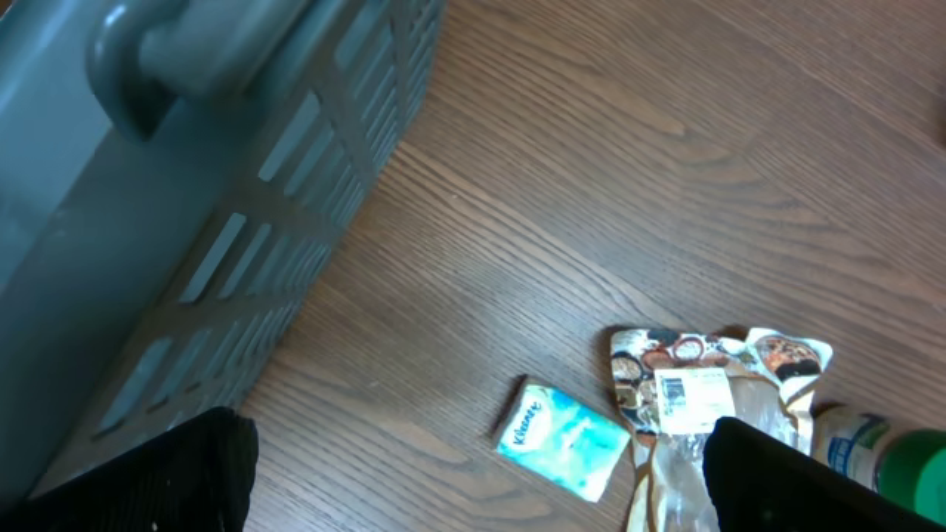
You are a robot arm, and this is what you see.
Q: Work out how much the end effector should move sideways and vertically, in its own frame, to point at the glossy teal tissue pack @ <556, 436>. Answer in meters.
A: right 0.053 meters / down 0.159 meters
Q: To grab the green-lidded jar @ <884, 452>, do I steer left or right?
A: right
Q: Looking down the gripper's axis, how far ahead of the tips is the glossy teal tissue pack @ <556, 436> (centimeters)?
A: ~15.6 centimeters
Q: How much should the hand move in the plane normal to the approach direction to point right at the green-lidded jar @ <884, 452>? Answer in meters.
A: right 0.246 meters / down 0.153 meters
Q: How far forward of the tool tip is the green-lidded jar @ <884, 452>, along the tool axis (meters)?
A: ~0.137 meters
